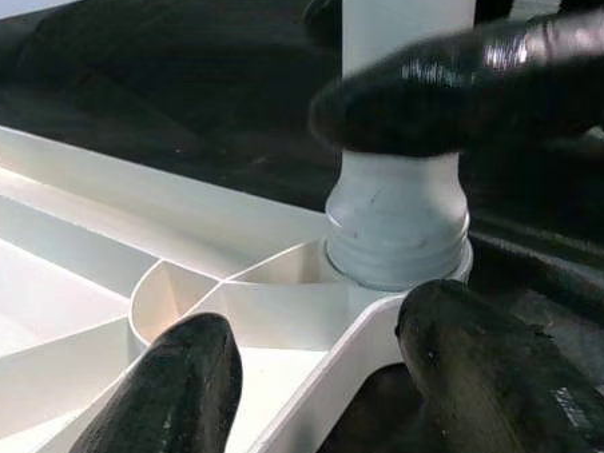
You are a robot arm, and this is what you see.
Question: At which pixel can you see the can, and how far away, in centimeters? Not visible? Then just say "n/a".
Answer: n/a

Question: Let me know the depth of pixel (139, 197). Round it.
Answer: It's roughly 26 centimeters from the lens.

